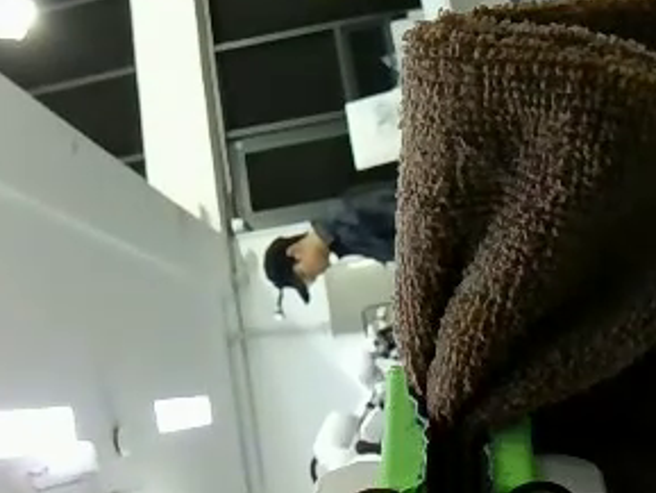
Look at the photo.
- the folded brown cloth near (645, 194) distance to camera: 0.3 ft
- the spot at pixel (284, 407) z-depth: 17.5 ft
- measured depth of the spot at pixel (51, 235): 11.2 ft
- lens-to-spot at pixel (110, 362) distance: 12.3 ft
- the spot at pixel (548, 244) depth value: 0.3 ft
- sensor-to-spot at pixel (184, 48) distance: 17.5 ft
